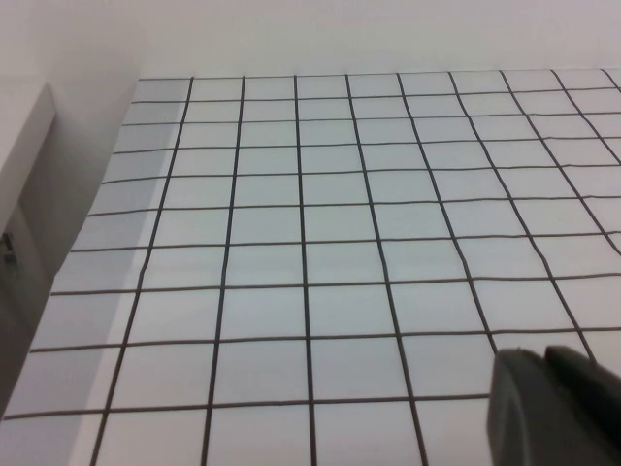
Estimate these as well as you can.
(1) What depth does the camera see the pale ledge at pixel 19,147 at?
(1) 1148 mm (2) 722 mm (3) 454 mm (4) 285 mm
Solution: (3) 454 mm
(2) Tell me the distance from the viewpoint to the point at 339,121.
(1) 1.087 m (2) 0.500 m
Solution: (2) 0.500 m
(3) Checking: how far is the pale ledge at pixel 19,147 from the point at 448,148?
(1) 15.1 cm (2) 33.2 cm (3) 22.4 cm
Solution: (2) 33.2 cm
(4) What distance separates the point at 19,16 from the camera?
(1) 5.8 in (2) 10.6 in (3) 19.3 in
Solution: (3) 19.3 in
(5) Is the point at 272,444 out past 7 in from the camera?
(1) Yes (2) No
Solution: (1) Yes
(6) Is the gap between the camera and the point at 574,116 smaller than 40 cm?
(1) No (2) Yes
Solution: (1) No
